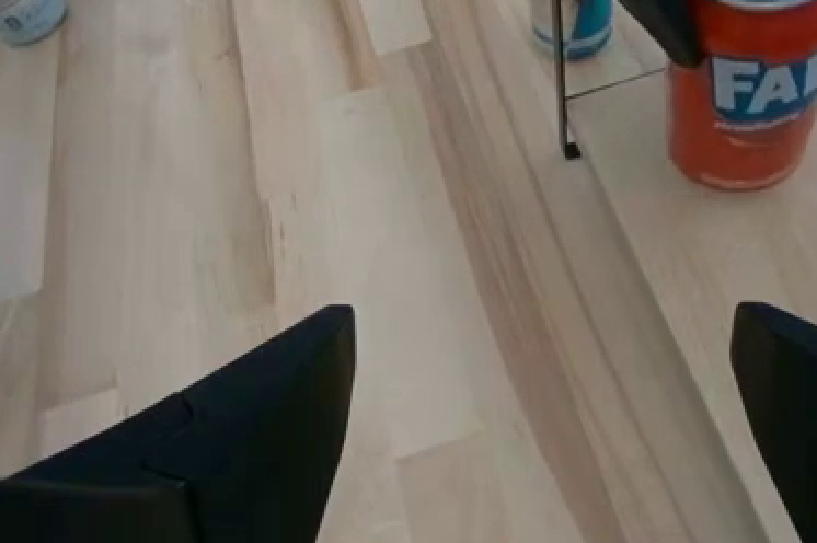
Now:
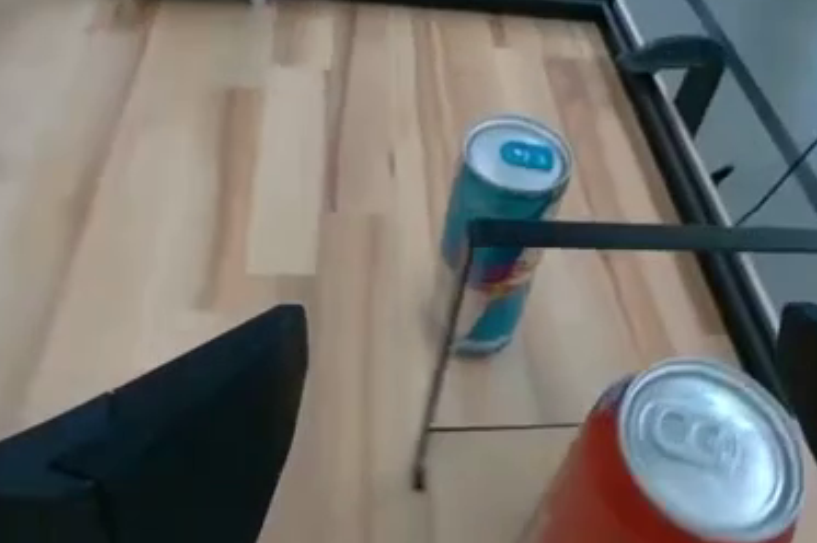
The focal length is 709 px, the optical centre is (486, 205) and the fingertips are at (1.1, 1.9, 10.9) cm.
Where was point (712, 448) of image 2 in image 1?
out of view
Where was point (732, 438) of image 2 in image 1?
out of view
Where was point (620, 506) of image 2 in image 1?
[704, 25]
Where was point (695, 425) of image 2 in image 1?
out of view
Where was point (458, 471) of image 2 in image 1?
[599, 129]
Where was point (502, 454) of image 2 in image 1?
[628, 106]
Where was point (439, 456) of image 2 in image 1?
[577, 120]
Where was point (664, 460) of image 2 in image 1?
out of view
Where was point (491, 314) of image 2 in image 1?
[584, 13]
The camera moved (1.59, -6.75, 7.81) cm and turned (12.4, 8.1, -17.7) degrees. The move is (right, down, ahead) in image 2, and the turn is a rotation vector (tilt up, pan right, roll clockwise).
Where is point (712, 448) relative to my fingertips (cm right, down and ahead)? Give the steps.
Same point in image 1: out of view, so can't triangulate
Depth by eye ≈ 19.7 cm
Right of the camera = (x - centre x) · depth / focal length = (712 - 486) · 19.7 / 709 = 6.3 cm
Down from the camera = (y - centre y) · depth / focal length = (448 - 205) · 19.7 / 709 = 6.8 cm
From the fingertips = (right, down, depth) - fingertips = (6.3, 6.8, 19.7) - (1.1, 1.9, 10.9) = (5.2, 4.9, 8.8) cm
Between the fingers? no
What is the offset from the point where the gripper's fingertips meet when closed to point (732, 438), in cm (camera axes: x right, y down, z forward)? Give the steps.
Same point in image 1: out of view, so can't triangulate
Depth by eye ≈ 20.0 cm
Right of the camera = (x - centre x) · depth / focal length = (732 - 486) · 20.0 / 709 = 6.9 cm
Down from the camera = (y - centre y) · depth / focal length = (438 - 205) · 20.0 / 709 = 6.6 cm
From the fingertips = (right, down, depth) - fingertips = (6.9, 6.6, 20.0) - (1.1, 1.9, 10.9) = (5.8, 4.7, 9.1) cm
Between the fingers? no
